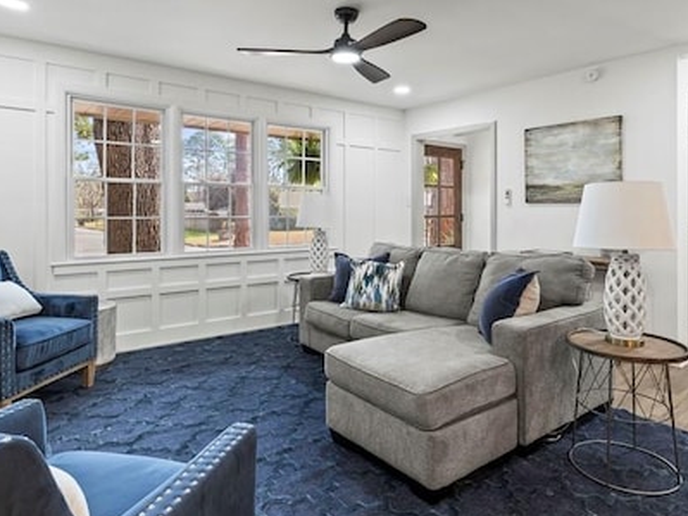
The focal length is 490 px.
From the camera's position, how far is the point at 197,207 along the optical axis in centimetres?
483

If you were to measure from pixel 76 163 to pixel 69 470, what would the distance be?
133 inches

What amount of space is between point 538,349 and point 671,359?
560 millimetres

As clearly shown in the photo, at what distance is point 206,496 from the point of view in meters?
1.21

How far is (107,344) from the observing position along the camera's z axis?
12.8 ft

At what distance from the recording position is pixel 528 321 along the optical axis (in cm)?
247

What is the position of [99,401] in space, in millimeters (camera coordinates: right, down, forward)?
(-1573, 914, 3311)

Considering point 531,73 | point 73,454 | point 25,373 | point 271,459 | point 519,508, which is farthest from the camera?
point 531,73

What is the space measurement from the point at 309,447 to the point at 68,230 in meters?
2.87

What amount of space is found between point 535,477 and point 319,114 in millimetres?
4278

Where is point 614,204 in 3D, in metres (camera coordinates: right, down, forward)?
(1.24, -0.25, 2.18)

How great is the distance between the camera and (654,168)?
3.85 meters

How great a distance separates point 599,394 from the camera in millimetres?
2815

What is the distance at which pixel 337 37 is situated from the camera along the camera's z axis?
142 inches

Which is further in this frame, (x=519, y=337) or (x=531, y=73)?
(x=531, y=73)

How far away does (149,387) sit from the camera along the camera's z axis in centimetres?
353

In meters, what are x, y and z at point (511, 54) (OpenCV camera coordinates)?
(1.43, -1.74, 4.03)

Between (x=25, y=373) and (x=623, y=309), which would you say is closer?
(x=623, y=309)

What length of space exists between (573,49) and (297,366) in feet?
11.1

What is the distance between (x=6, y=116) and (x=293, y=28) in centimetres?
232

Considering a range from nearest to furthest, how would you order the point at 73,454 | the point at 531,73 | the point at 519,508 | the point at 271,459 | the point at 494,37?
1. the point at 73,454
2. the point at 519,508
3. the point at 271,459
4. the point at 494,37
5. the point at 531,73

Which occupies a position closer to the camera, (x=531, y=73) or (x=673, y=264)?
(x=673, y=264)

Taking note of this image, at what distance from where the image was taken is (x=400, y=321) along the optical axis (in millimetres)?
3333
